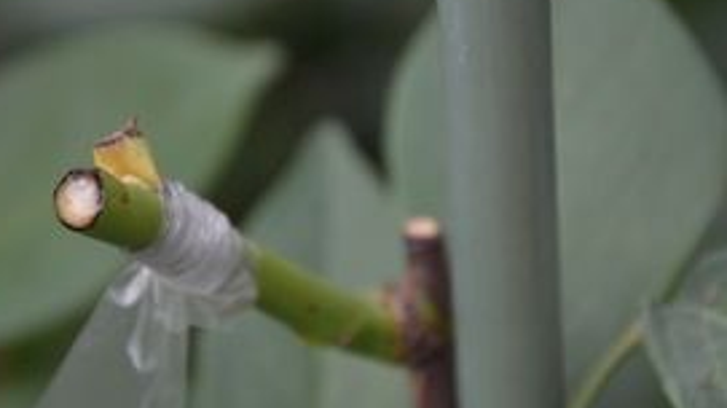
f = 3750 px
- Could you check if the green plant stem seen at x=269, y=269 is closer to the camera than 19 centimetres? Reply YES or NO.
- NO
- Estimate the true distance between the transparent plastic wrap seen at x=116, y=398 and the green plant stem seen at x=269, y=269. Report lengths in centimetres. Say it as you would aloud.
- Three centimetres
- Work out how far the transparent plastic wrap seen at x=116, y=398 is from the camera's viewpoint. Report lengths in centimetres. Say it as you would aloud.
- Forty-one centimetres
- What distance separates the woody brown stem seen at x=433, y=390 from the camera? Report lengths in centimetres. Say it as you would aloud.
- Forty-two centimetres
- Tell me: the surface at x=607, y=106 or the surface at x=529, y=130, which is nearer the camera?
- The surface at x=529, y=130
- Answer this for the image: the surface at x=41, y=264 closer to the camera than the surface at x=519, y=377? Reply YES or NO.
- NO
